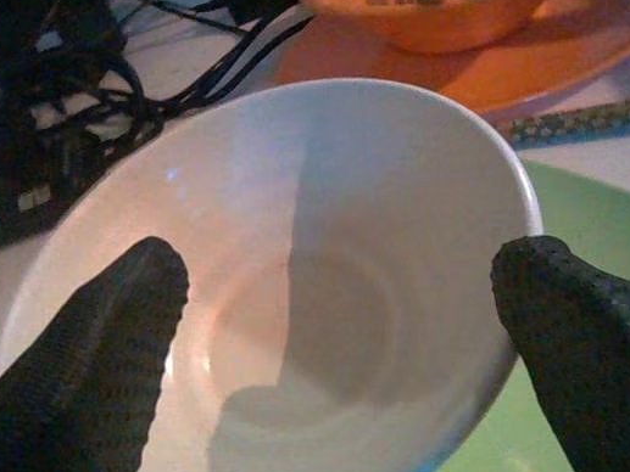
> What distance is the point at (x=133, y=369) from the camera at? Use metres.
Somewhere near 0.076 m.
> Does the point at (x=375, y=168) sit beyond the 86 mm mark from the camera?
yes
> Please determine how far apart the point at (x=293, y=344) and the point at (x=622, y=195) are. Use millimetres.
About 128 mm, straight-line.
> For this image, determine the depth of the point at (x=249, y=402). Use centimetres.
About 15.1 cm.
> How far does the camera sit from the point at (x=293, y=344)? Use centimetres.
Around 16.2 cm.
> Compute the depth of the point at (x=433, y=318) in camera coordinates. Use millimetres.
I'd estimate 140 mm.
